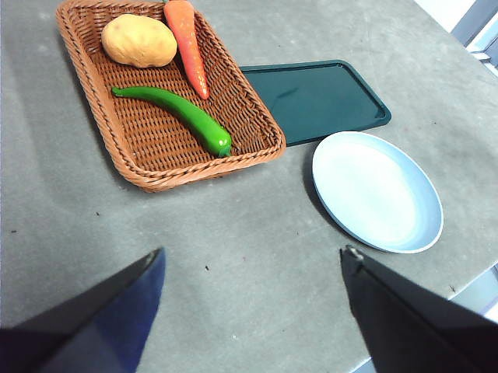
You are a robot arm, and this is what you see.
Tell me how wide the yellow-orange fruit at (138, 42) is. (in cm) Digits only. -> 6.3
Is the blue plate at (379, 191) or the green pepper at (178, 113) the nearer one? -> green pepper
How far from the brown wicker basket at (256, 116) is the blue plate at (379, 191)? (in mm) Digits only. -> 216
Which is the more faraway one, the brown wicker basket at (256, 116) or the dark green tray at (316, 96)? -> dark green tray
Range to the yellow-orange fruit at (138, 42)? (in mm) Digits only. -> 438
